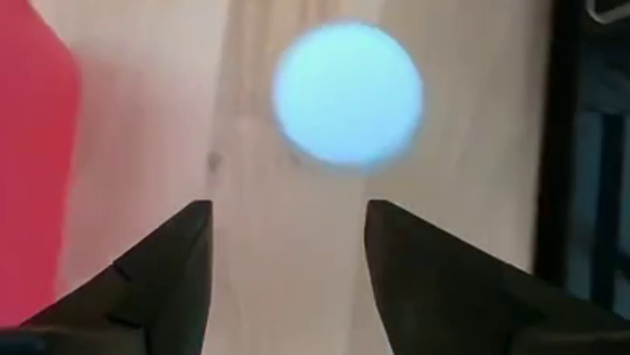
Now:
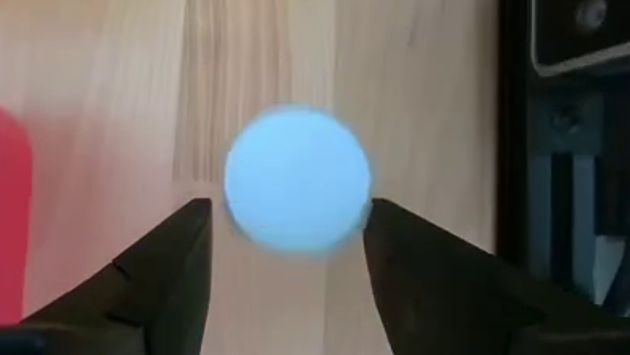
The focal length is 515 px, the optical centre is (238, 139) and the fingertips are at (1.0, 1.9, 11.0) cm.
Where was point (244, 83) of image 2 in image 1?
[292, 19]
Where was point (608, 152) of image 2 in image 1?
out of view
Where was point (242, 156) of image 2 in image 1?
[295, 76]
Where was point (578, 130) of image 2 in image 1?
out of view
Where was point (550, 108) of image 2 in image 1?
[603, 63]
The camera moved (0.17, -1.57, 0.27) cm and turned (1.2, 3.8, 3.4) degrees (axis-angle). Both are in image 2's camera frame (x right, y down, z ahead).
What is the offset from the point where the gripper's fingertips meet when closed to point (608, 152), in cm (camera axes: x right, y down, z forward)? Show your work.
Same point in image 1: out of view, so can't triangulate
Estimated depth: about 12.8 cm
Right of the camera = (x - centre x) * depth / focal length = (608 - 238) * 12.8 / 515 = 9.2 cm
Down from the camera = (y - centre y) * depth / focal length = (152 - 139) * 12.8 / 515 = 0.3 cm
From the fingertips = (right, down, depth) - fingertips = (9.2, 0.3, 12.8) - (1.0, 1.9, 11.0) = (8.2, -1.6, 1.8) cm
Between the fingers? no
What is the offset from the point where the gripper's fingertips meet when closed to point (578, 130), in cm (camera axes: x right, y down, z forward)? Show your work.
Same point in image 1: out of view, so can't triangulate
Estimated depth: about 14.5 cm
Right of the camera = (x - centre x) * depth / focal length = (578 - 238) * 14.5 / 515 = 9.6 cm
Down from the camera = (y - centre y) * depth / focal length = (130 - 139) * 14.5 / 515 = -0.3 cm
From the fingertips = (right, down, depth) - fingertips = (9.6, -0.3, 14.5) - (1.0, 1.9, 11.0) = (8.6, -2.2, 3.5) cm
Between the fingers? no
